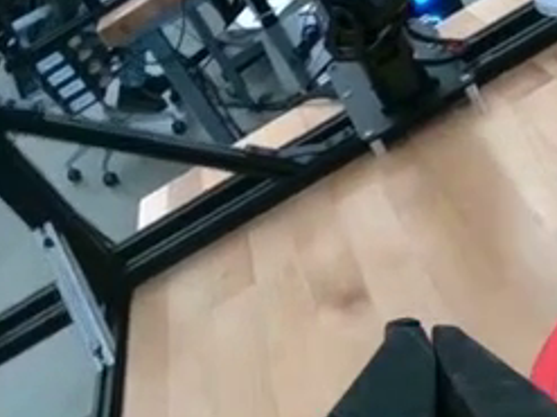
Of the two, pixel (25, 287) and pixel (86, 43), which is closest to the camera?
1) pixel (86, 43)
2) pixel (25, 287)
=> 1
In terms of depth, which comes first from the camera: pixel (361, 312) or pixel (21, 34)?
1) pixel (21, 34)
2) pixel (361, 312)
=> 2
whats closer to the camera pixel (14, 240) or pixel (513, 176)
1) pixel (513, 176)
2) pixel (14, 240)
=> 1
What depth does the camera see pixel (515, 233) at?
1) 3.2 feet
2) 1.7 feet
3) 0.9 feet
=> 2
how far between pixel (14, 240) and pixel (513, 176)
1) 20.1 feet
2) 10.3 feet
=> 2
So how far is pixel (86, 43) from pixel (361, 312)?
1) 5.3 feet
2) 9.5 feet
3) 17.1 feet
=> 1
